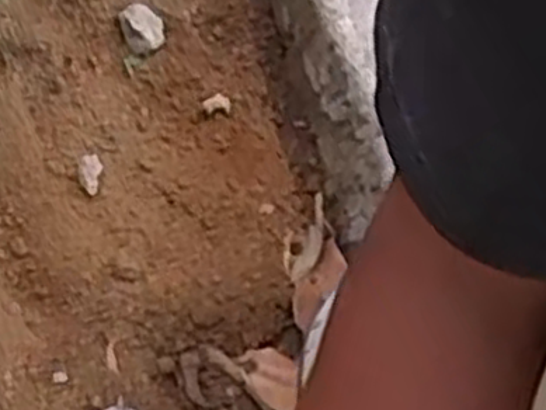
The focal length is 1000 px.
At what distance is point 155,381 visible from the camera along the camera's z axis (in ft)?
1.934

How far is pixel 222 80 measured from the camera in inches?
25.76

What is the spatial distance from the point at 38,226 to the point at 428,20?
1.236ft

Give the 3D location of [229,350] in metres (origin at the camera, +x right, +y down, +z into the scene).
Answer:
(-0.027, 0.085, 0.606)

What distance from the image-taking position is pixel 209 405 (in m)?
0.600

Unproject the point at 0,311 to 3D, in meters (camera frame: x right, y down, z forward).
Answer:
(-0.160, 0.063, 0.581)

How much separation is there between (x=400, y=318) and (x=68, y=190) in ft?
1.036

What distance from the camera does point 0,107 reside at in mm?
618

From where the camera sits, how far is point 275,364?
60.7cm

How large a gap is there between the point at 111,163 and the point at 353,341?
12.29 inches

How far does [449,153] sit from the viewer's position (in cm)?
29.1

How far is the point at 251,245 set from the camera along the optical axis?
630mm

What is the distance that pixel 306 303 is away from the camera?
626 millimetres

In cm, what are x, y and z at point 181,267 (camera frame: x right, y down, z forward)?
(-5.6, 3.8, 61.5)

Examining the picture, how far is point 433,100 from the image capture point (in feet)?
0.964
